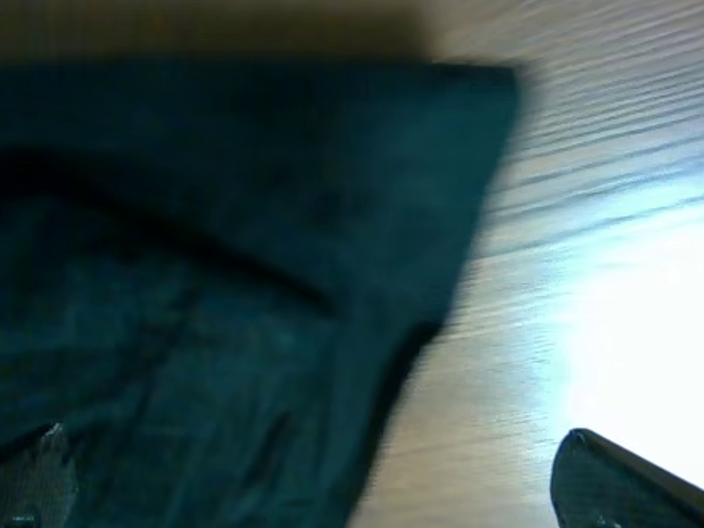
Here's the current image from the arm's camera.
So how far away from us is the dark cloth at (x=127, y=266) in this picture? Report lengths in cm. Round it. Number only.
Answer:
18
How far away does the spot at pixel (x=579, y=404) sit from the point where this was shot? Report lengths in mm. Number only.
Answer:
197
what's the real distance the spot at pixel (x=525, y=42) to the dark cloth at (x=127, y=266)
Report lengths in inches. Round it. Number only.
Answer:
6
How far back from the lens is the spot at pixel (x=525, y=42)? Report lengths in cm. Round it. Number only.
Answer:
16
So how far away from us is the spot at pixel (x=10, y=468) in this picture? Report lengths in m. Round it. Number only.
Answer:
0.07
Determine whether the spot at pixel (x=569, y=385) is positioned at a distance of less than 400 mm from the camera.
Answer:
yes
